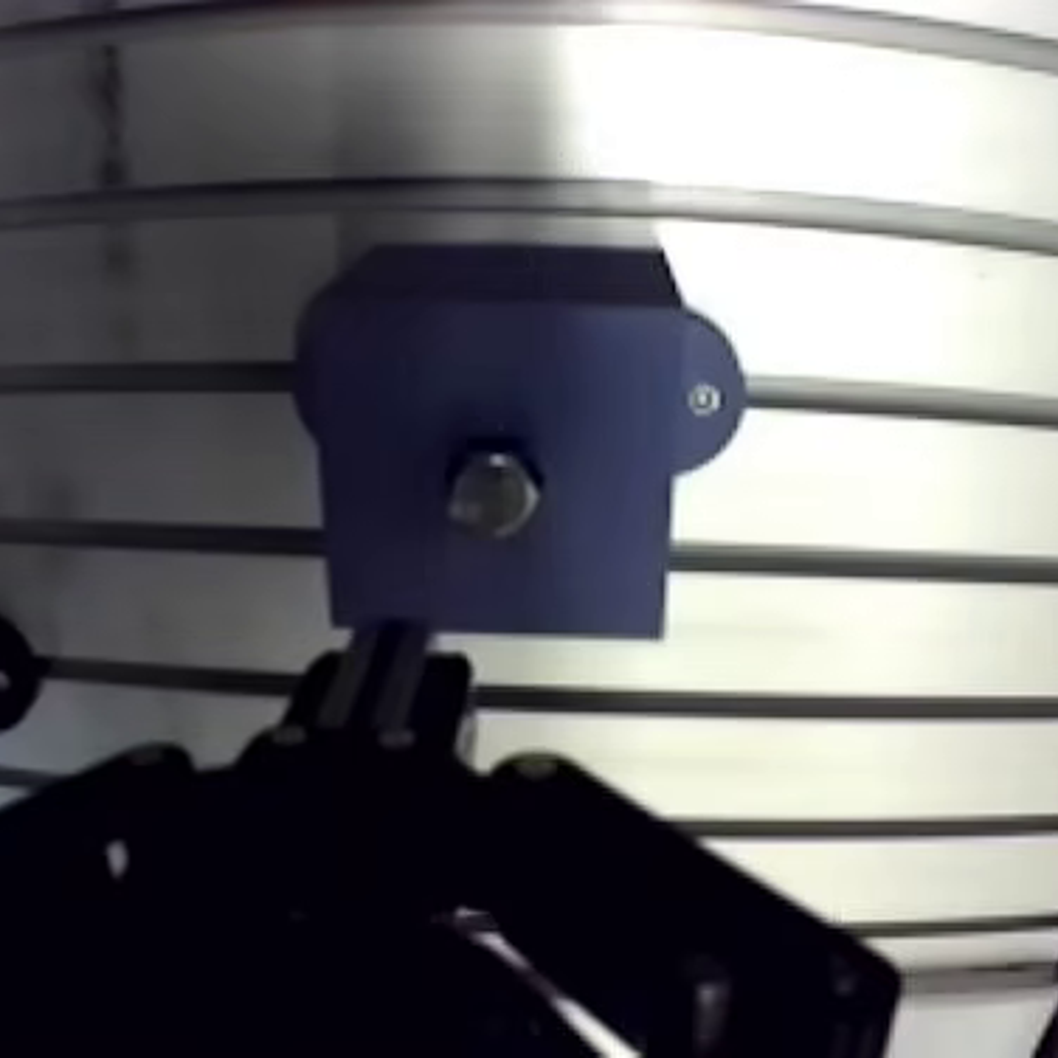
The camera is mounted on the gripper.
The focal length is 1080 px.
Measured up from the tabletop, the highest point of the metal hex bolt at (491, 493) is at 3.2 inches.
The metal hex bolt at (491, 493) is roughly 0.6 inches across.
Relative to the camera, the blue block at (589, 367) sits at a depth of 8.3 inches.
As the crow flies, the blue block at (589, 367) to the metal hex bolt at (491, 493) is 1.2 inches.
